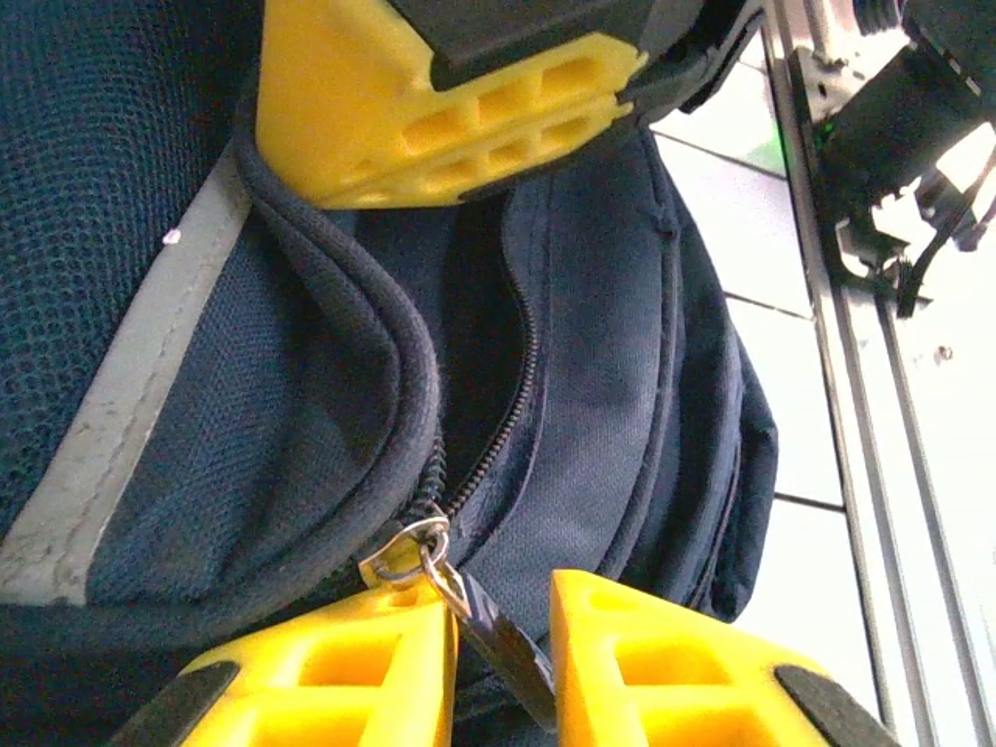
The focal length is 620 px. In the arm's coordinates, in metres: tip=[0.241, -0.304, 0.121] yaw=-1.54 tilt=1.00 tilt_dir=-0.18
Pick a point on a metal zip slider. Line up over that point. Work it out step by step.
Metal zip slider: at (413, 553)
Where the gripper would land: (504, 601)
Offset right in the picture ≈ -0.016 m
Offset up in the picture ≈ 0.003 m
Picture right, in the arm's axes = (cos(yaw), sin(yaw)) = (cos(-1.54), sin(-1.54)) = (0.031, -1.000)
Picture up, in the arm's axes = (-sin(yaw), cos(yaw)) = (1.000, 0.031)
Move = offset right × picture right + offset up × picture up = -0.016 × (0.031, -1.000) + 0.003 × (1.000, 0.031) = (0.003, 0.016) m
Goal = tip + move = (0.241, -0.304) + (0.003, 0.016) = (0.244, -0.288) m
Distance to move = √(0.003² + 0.016²) = 0.016 m
Lined up before moving (within 0.02 m)? 0.016 < 0.02, so yes
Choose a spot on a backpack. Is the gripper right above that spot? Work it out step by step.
Backpack: at (195, 434)
Where the gripper would land: (504, 601)
Offset right in the picture ≈ -0.047 m
Offset up in the picture ≈ 0.018 m
Picture right, in the arm's axes = (cos(yaw), sin(yaw)) = (cos(-1.54), sin(-1.54)) = (0.031, -1.000)
Picture up, in the arm's axes = (-sin(yaw), cos(yaw)) = (1.000, 0.031)
Move = offset right × picture right + offset up × picture up = -0.047 × (0.031, -1.000) + 0.018 × (1.000, 0.031) = (0.017, 0.048) m
Goal = tip + move = (0.241, -0.304) + (0.017, 0.048) = (0.258, -0.256) m
Distance to move = √(0.017² + 0.048²) = 0.051 m
Lined up (within 0.02 m)? 0.051 ≥ 0.02, so no
